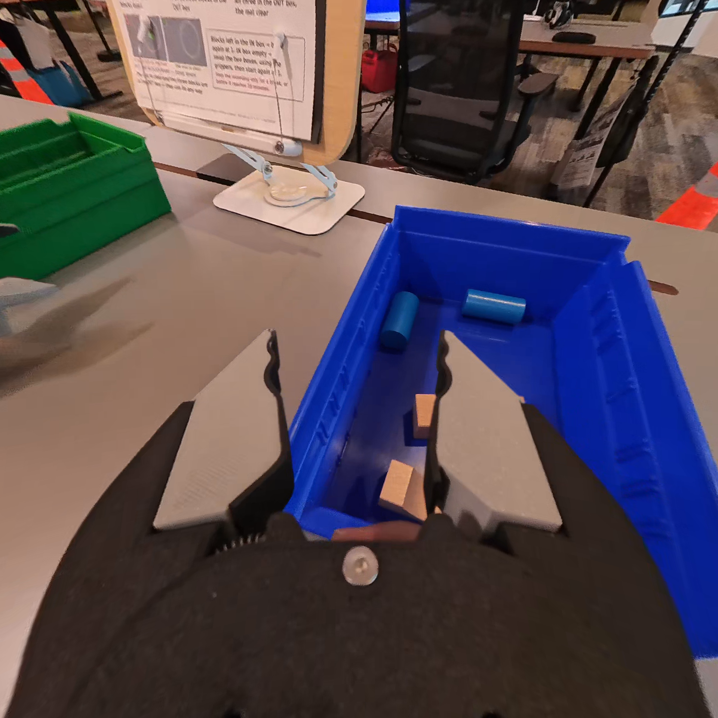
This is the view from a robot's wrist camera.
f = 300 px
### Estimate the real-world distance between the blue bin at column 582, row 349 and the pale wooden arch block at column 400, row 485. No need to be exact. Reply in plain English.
The blue bin at column 582, row 349 and the pale wooden arch block at column 400, row 485 sit about 21 centimeters from each other.

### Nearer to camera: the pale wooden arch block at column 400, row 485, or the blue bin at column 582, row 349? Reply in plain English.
Measured from the camera, the closer of the pale wooden arch block at column 400, row 485 and the blue bin at column 582, row 349 is the pale wooden arch block.

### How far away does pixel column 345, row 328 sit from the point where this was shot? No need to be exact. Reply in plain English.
The distance from the camera to pixel column 345, row 328 is 22 centimeters.

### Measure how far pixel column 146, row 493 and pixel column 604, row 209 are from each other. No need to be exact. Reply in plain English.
Measured point to point, pixel column 146, row 493 and pixel column 604, row 209 are 261 centimeters apart.

